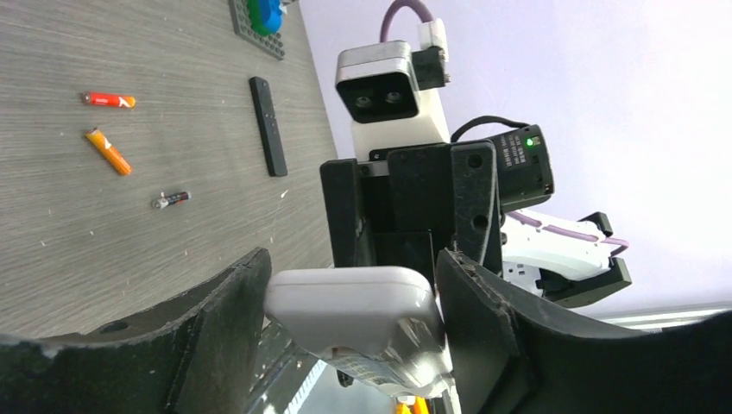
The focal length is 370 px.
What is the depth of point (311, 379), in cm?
54.6
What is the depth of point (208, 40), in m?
0.475
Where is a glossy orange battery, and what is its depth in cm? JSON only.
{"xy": [95, 135], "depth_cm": 29.8}
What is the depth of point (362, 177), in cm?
23.5
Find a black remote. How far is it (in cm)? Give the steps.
Position in the image: (260, 85)
Endpoints: (257, 77), (279, 176)
Apparent size = sqrt((279 - 257)^2 + (176 - 77)^2) = 101 px
Actual size ≈ 15.2 cm
Distance = focal length * actual size / apparent size = 370 * 15.2 / 101 = 55.7 cm
